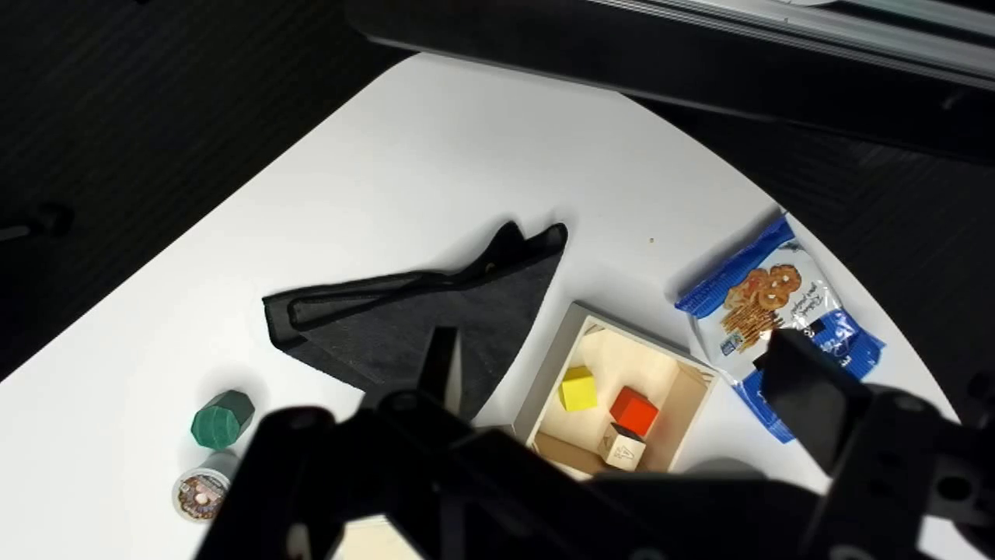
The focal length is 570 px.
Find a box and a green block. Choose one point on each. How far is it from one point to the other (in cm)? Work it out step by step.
Box: pixel (633, 360), depth ≈ 54.6 cm
Green block: pixel (222, 418), depth ≈ 47.9 cm
Difference across the image ≈ 36.2 cm
Depth difference = 54.6 - 47.9 = 6.7 cm
Straight-line distance = sqrt(difference across the image^2 + depth difference^2) = sqrt(36.2^2 + 6.7^2) = 36.8 cm
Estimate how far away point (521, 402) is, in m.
0.545
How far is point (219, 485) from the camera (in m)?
0.480
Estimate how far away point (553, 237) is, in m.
0.510
